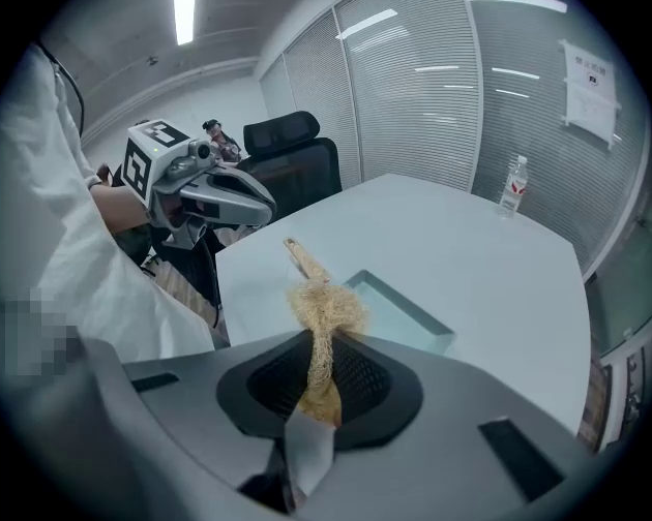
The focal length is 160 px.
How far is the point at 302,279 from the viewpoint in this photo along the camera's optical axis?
1.113ft

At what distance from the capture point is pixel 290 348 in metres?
0.077

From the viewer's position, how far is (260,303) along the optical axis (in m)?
0.312

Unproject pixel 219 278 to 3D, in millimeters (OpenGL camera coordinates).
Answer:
(-294, -51, -386)

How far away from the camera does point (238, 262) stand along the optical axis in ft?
1.405

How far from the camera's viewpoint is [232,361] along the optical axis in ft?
0.181

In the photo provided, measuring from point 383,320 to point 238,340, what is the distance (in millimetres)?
261

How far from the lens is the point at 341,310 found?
114 mm

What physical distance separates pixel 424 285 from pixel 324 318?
24.4cm

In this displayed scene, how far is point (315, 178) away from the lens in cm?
68.1

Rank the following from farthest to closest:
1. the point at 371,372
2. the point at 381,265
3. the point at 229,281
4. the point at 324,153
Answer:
the point at 324,153 > the point at 229,281 > the point at 381,265 > the point at 371,372

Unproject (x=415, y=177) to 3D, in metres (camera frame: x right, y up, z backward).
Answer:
(0.718, 0.666, -1.069)

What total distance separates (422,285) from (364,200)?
0.418m

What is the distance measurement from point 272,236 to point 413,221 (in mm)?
440

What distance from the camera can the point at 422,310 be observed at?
0.209 m

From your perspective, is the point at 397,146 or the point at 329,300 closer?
the point at 329,300

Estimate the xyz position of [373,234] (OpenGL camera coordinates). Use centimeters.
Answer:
(12.7, 7.1, -41.1)

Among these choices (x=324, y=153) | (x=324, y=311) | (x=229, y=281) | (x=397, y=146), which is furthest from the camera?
(x=397, y=146)

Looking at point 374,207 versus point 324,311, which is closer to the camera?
point 324,311

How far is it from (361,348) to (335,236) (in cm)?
37.6

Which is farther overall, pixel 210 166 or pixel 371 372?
pixel 210 166

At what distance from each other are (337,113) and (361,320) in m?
1.866

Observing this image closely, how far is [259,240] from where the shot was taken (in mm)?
495
